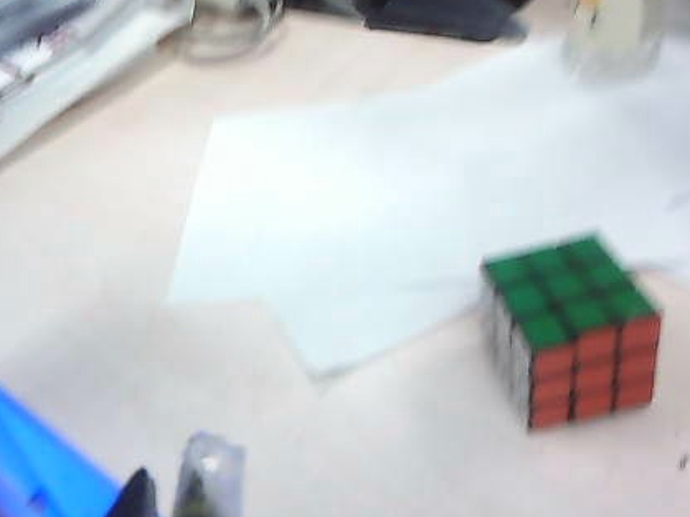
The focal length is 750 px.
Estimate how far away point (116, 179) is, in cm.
59.7
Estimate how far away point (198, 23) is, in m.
0.787
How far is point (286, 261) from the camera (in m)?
0.479
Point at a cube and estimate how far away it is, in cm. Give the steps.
Pixel: (573, 329)
Endpoints: (554, 245), (597, 419)
Size in pixels = sqrt((597 - 554)**2 + (419 - 245)**2) = 179 px
Physical size ~ 8.0 cm
Depth = focal length * physical size / size in pixels = 750 * 8.0 / 179 = 33.5 cm
